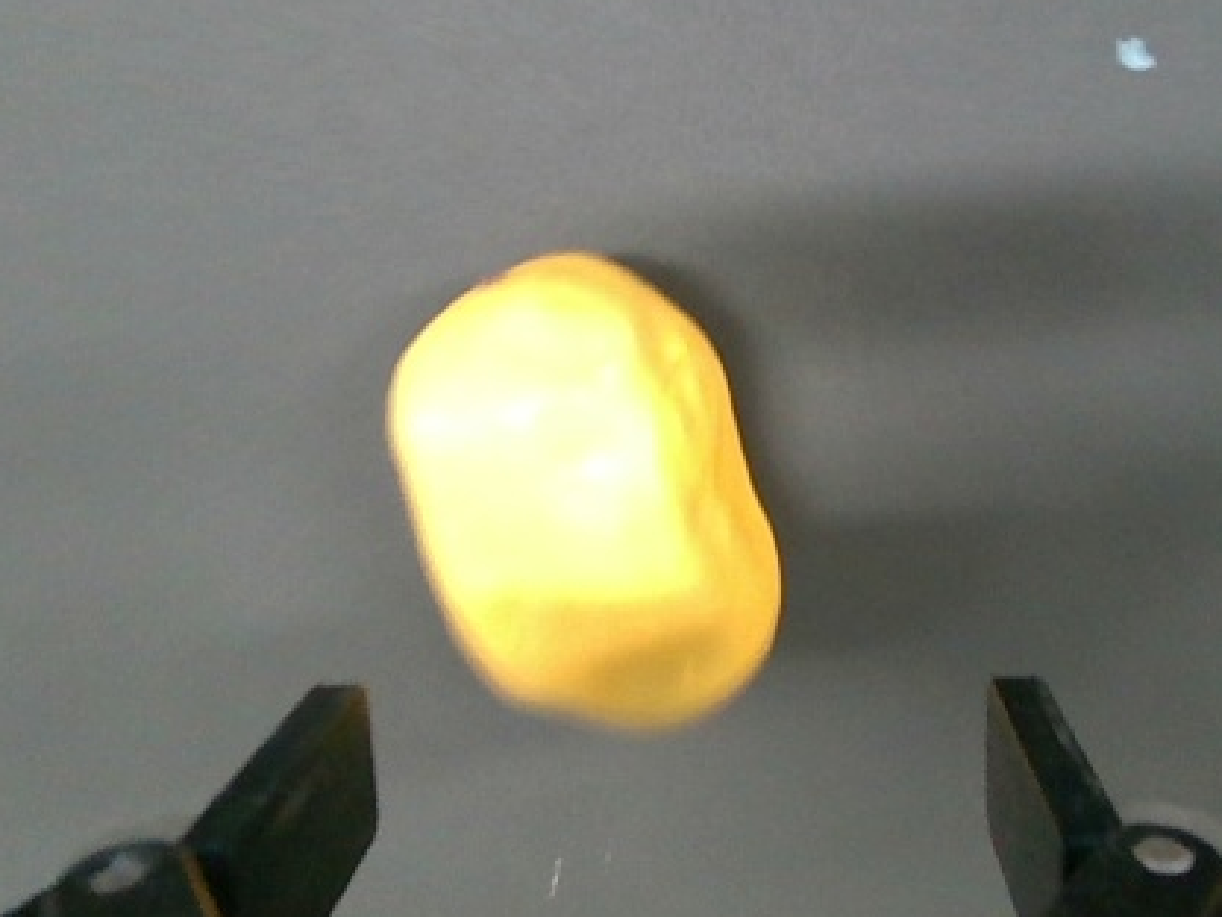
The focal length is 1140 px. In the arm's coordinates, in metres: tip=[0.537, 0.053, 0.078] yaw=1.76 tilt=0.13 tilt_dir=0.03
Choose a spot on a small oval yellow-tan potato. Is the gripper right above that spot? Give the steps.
Small oval yellow-tan potato: at (586, 489)
Going straight down, the gripper lands at: (699, 652)
Offset right in the picture ~ -0.018 m
Offset up in the picture ~ 0.031 m
Picture right, in the arm's axes = (cos(yaw), sin(yaw)) = (cos(1.76), sin(1.76)) = (-0.188, 0.982)
Picture up, in the arm's axes = (-sin(yaw), cos(yaw)) = (-0.982, -0.188)
Move = offset right * picture right + offset up * picture up = -0.018 * (-0.188, 0.982) + 0.031 * (-0.982, -0.188) = (-0.027, -0.024) m
New position = tip + move = (0.537, 0.053) + (-0.027, -0.024) = (0.510, 0.029) m
Length of the move = sqrt((-0.027)**2 + (-0.024)**2) = 0.036 m
Lined up (within 0.02 m)? 0.036 >= 0.02, so no
